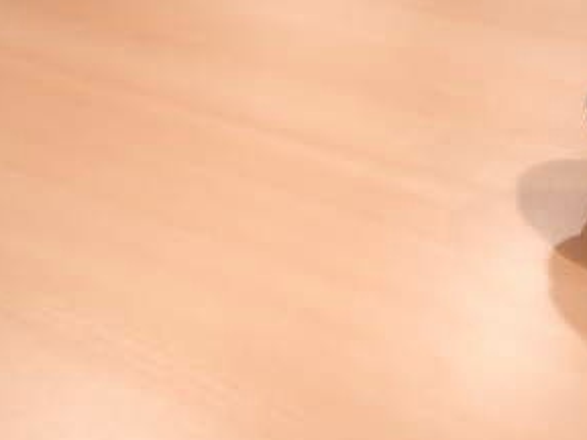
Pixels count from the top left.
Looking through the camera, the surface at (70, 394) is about 32.6 centimetres away.
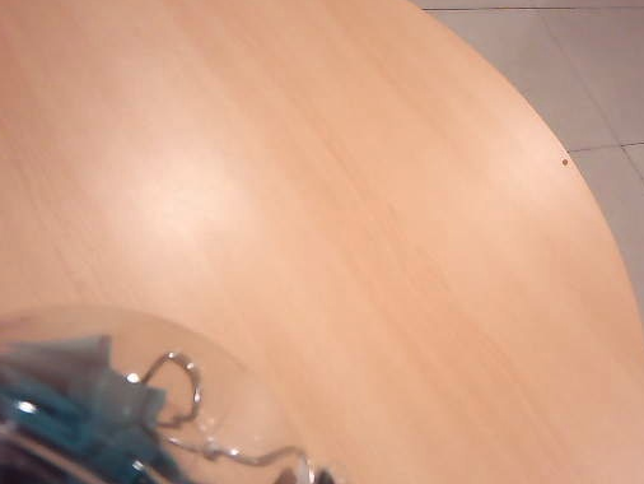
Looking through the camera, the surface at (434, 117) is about 54.9 centimetres away.
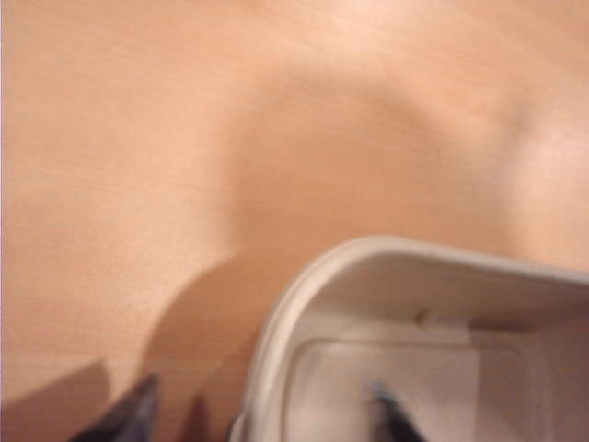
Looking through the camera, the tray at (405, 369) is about 16.7 centimetres away.
